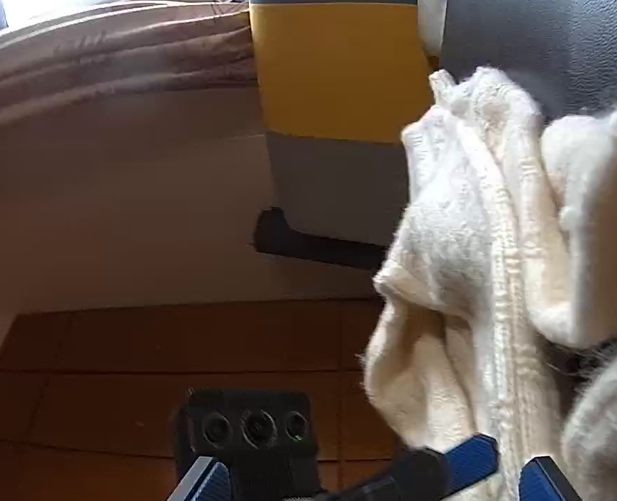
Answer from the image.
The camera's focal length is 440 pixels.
distance camera the spot at pixel (237, 11)
Measure in metres. Leave out the unit. 1.14
What's the camera's distance to the spot at pixel (60, 386)? Measure in metres. Leave out the unit. 1.68
What is the depth value of the spot at pixel (361, 116)? Measure in metres. Leave out the unit. 1.13
farther from camera: the spot at pixel (333, 475) or the spot at pixel (352, 368)? spot at pixel (352, 368)
Does the spot at pixel (86, 474) lie beyond 0.8 m of the camera? Yes or no? yes
does the spot at pixel (153, 159) exceed 2 m in distance from the camera
Yes or no? no
